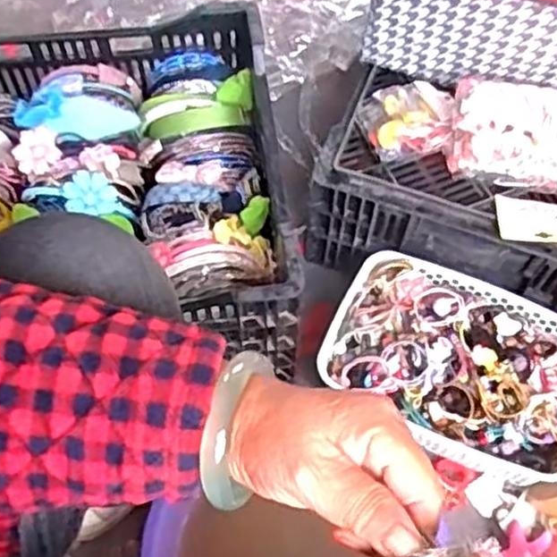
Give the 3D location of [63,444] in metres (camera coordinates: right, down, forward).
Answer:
(-0.095, 0.074, 0.317)

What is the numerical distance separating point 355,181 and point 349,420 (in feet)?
1.751

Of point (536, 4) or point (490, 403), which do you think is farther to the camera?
point (490, 403)

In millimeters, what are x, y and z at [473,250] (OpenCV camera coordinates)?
(229, -32, 830)

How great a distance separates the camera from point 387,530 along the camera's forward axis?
0.933ft

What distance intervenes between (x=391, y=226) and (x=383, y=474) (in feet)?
1.918

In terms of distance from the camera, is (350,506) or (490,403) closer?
(350,506)

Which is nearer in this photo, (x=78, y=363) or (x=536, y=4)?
(x=78, y=363)

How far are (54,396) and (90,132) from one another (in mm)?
589

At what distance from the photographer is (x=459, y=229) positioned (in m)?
0.789

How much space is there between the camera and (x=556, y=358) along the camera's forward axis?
80.4 centimetres

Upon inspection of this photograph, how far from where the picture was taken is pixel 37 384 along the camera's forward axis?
0.320 meters

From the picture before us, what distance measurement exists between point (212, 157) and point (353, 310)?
9.92 inches

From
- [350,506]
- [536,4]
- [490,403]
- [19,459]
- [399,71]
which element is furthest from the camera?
[399,71]

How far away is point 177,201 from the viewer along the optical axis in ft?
2.693

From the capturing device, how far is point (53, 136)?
84.2 cm

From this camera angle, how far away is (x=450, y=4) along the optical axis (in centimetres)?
73.4

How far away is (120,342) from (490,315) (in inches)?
23.33

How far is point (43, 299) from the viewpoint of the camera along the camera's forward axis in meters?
0.349

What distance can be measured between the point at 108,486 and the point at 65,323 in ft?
0.259

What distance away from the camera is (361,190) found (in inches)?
31.78

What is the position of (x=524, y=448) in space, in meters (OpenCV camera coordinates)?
(0.267, 0.185, 0.761)

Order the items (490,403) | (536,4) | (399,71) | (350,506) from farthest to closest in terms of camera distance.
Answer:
1. (399,71)
2. (490,403)
3. (536,4)
4. (350,506)
